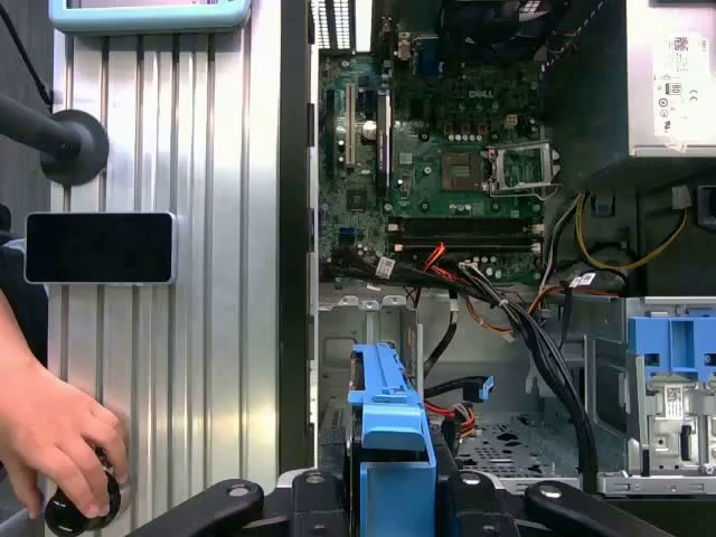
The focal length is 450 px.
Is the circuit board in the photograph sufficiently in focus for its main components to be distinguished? Yes, the main components on the circuit board can be clearly distinguished.
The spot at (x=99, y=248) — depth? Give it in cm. About 47.9 centimeters.
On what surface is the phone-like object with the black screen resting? On the ridged silver surface
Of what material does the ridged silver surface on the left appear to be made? Metal, possibly aluminium
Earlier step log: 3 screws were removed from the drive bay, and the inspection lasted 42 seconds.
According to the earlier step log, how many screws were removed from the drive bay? According to the log, 3 screws were removed from the drive bay.
